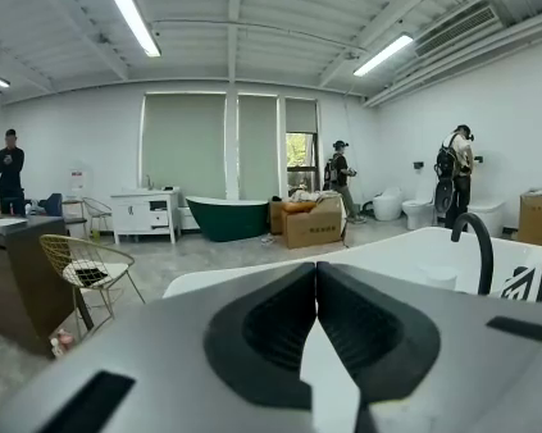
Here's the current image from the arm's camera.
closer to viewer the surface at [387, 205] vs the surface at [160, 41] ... The surface at [160, 41]
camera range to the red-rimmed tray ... Not in the image
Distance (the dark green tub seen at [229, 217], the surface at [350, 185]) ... 8.0 feet
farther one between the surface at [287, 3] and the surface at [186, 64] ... The surface at [186, 64]
